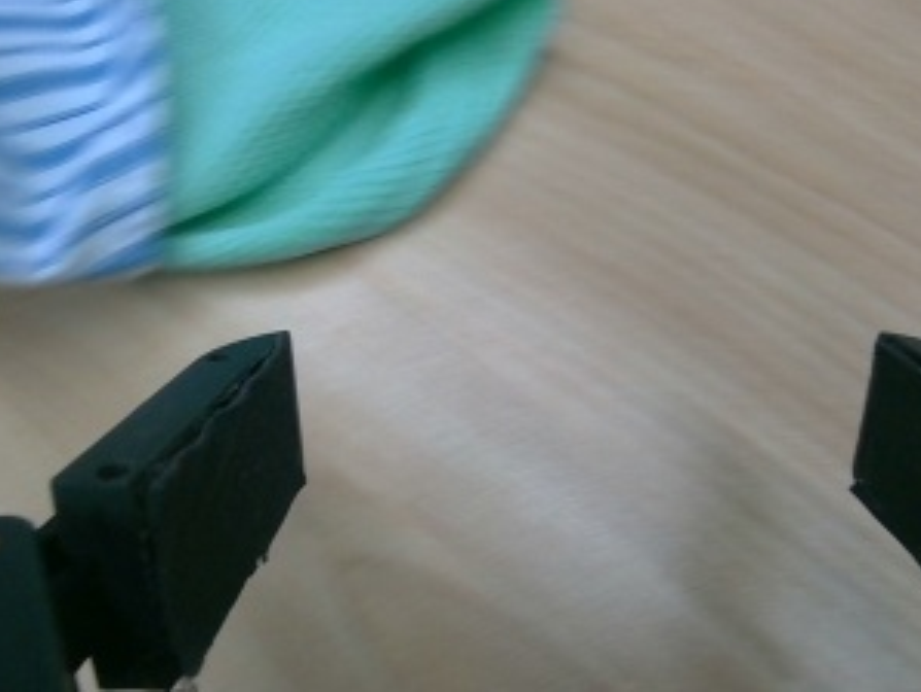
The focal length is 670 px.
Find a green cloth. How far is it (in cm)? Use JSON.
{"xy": [356, 54], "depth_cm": 14.3}
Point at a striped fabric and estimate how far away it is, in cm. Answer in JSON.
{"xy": [13, 54], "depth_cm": 13.8}
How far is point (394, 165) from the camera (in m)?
0.138
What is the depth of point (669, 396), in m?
0.126
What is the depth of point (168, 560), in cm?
6.1
